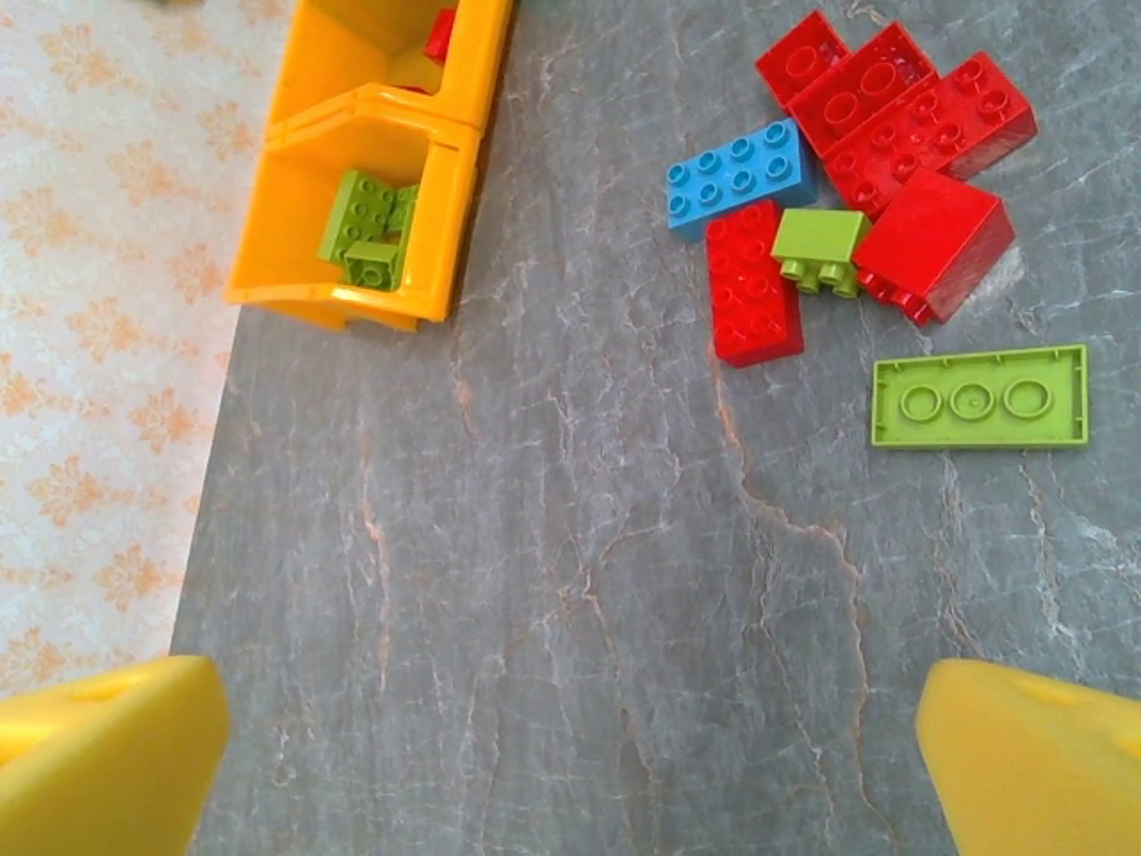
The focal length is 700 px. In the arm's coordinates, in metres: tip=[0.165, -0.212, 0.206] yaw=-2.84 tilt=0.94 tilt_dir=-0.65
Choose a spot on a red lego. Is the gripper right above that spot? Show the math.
Red lego: pixel (755, 302)
Where the gripper would land: (931, 645)
Gap right in the image ≈ -0.044 m
Gap up in the image ≈ 0.136 m
Image right, in the arm's axes = (cos(yaw), sin(yaw)) = (cos(-2.84), sin(-2.84)) = (-0.955, -0.297)
Image up, in the arm's axes = (-sin(yaw), cos(yaw)) = (0.297, -0.955)
Move = gap right · image right + gap up · image up = -0.044 · (-0.955, -0.297) + 0.136 · (0.297, -0.955) = (0.082, -0.117) m
Target = tip + move = (0.165, -0.212) + (0.082, -0.117) = (0.247, -0.329) m
Length of the move = √(0.082² + (-0.117)²) = 0.143 m
Lined up (within 0.02 m)? 0.143 ≥ 0.02, so no
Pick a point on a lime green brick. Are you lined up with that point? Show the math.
Lime green brick: pixel (817, 239)
Where the gripper would land: (931, 645)
Gap right in the image ≈ -0.013 m
Gap up in the image ≈ 0.147 m
Image right, in the arm's axes = (cos(yaw), sin(yaw)) = (cos(-2.84), sin(-2.84)) = (-0.955, -0.297)
Image up, in the arm's axes = (-sin(yaw), cos(yaw)) = (0.297, -0.955)
Move = gap right · image right + gap up · image up = -0.013 · (-0.955, -0.297) + 0.147 · (0.297, -0.955) = (0.056, -0.137) m
Target = tip + move = (0.165, -0.212) + (0.056, -0.137) = (0.221, -0.349) m
Length of the move = √(0.056² + (-0.137)²) = 0.148 m
Lined up (within 0.02 m)? 0.148 ≥ 0.02, so no
